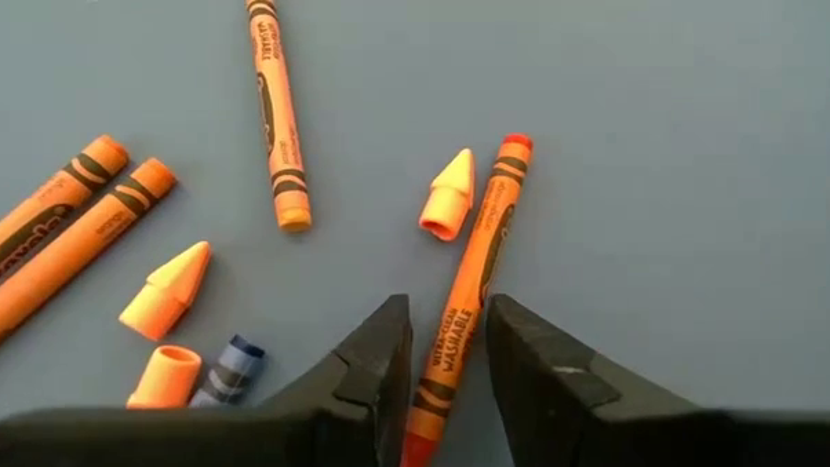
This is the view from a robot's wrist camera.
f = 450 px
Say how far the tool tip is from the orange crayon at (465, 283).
Distance is 1.1 centimeters.
